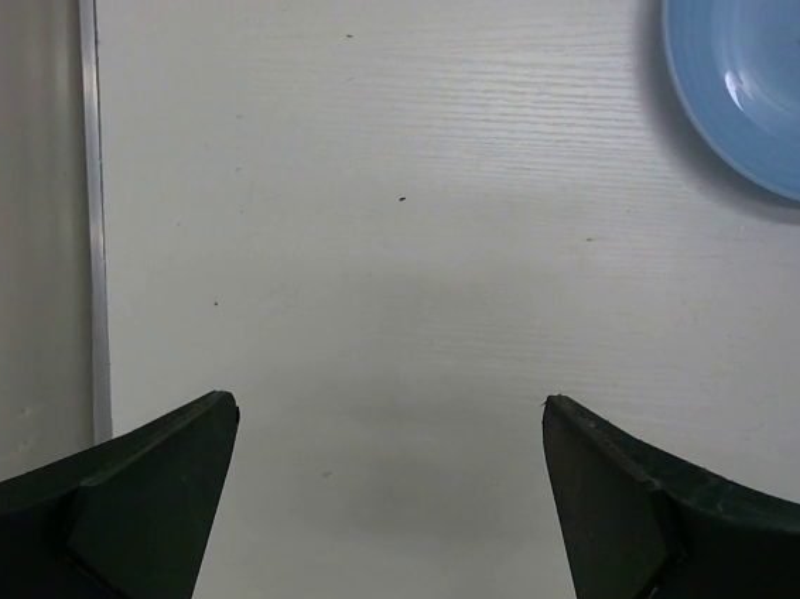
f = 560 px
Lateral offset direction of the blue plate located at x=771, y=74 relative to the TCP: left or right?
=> Right
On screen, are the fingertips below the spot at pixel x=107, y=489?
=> No
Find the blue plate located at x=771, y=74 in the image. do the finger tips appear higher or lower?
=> Lower
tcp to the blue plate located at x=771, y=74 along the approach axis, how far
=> 208 mm
